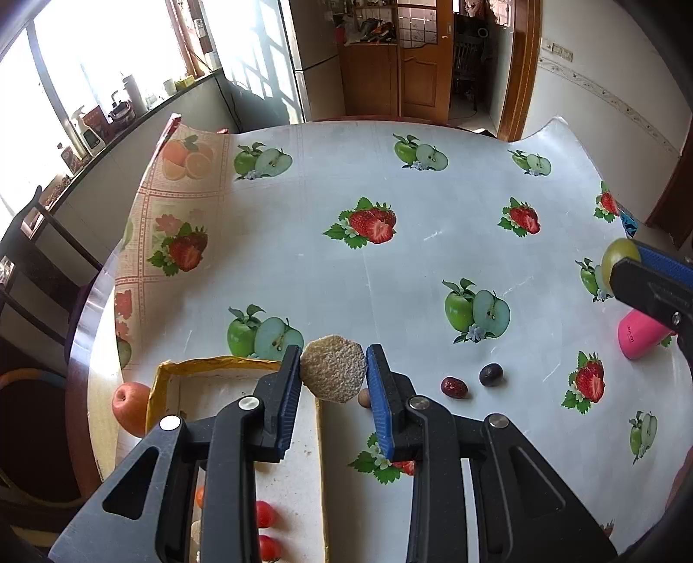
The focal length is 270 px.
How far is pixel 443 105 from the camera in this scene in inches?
70.95

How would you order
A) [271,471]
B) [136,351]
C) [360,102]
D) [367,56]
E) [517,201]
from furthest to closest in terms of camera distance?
[360,102]
[367,56]
[517,201]
[136,351]
[271,471]

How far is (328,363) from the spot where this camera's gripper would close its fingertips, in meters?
0.02

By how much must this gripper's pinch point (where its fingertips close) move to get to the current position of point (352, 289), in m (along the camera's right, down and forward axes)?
(0.022, -0.028, 0.171)

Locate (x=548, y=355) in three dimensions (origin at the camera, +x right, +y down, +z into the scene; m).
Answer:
(0.263, 0.088, 0.240)

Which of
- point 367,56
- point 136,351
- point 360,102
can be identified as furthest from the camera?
point 360,102

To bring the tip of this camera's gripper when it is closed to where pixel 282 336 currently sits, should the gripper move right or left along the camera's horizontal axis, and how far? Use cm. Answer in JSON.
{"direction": "left", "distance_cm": 5.7}

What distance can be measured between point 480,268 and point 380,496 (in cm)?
29.2

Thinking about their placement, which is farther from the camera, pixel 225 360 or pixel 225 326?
pixel 225 326

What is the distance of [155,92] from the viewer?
0.86 metres

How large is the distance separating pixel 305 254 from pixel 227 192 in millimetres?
163

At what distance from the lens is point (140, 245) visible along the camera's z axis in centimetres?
29.7

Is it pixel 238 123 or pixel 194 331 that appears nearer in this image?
pixel 194 331

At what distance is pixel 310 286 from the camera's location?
0.31m

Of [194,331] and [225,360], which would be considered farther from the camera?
[194,331]

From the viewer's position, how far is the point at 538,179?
14.49 inches

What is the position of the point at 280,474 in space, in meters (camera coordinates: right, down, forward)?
(-0.055, 0.197, 0.221)

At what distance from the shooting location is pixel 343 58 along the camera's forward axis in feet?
4.60

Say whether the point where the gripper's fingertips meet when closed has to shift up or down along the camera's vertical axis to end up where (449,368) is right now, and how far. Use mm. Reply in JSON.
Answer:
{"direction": "down", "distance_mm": 57}

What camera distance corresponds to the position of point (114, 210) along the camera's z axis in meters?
0.87

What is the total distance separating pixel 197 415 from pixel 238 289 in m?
0.16

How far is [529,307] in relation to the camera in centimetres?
27.6

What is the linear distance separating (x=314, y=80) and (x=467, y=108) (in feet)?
6.68

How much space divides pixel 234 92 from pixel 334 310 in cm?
166.7

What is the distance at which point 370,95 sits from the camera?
5.449 ft

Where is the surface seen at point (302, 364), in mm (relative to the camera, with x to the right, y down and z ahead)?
(-13, 35, 111)

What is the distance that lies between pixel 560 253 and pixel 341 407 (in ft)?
1.28
